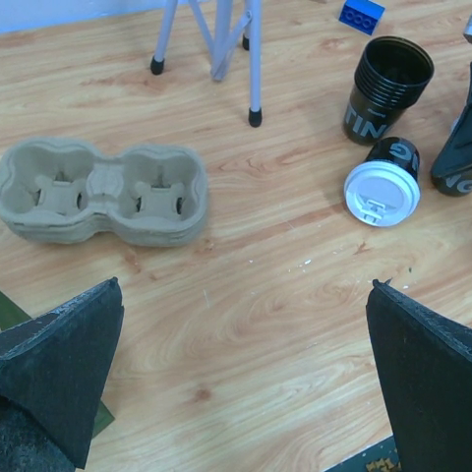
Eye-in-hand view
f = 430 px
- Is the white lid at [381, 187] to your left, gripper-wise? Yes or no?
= No
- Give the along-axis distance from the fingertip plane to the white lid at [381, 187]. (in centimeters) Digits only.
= 28.4
